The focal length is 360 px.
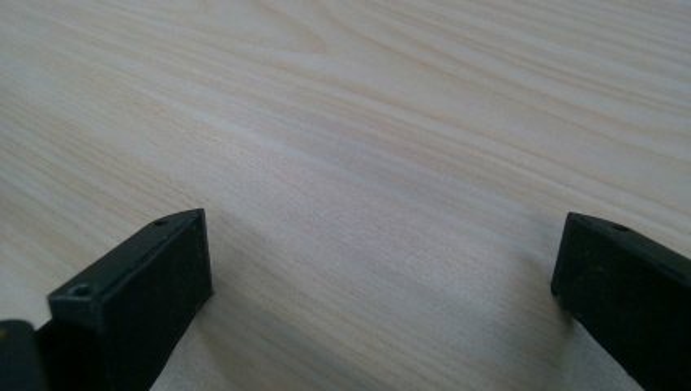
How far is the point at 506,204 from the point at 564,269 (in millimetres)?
31

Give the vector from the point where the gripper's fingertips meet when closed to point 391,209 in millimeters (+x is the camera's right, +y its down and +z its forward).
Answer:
(5, -2, -6)

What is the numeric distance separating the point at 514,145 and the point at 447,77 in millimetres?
36

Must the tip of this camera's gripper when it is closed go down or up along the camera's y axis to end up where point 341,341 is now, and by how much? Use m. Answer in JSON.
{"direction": "down", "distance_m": 0.030}

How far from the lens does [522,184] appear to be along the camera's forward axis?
0.11 meters

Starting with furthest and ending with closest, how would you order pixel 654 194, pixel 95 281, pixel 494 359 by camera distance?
1. pixel 654 194
2. pixel 494 359
3. pixel 95 281

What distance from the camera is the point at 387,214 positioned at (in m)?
0.10

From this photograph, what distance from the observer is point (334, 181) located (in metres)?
0.11

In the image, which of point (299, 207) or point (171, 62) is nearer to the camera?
point (299, 207)

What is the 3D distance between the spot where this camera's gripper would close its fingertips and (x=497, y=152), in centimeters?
4.6

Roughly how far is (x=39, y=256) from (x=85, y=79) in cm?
6.8

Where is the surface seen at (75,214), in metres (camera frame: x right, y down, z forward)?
(-0.080, 0.006, 0.105)

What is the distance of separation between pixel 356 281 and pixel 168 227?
4.9 centimetres

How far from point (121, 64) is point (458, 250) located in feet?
0.45

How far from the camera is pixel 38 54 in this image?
0.445 feet

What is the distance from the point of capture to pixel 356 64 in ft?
0.44

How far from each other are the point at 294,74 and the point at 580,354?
0.12 meters

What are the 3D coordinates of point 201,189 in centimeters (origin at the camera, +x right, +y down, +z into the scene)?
(-4.4, -0.2, 10.9)

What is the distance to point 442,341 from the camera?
0.09 metres

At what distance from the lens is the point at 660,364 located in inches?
2.35

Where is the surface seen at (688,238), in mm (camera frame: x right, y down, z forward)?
(100, 13, 102)

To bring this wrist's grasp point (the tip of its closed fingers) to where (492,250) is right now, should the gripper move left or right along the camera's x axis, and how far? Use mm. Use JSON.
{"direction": "right", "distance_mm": 33}

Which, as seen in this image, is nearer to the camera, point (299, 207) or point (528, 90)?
point (299, 207)

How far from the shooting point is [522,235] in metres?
0.10

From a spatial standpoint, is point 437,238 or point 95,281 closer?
point 95,281

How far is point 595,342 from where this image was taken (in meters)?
0.09

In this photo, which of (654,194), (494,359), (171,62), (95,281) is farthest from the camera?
(171,62)
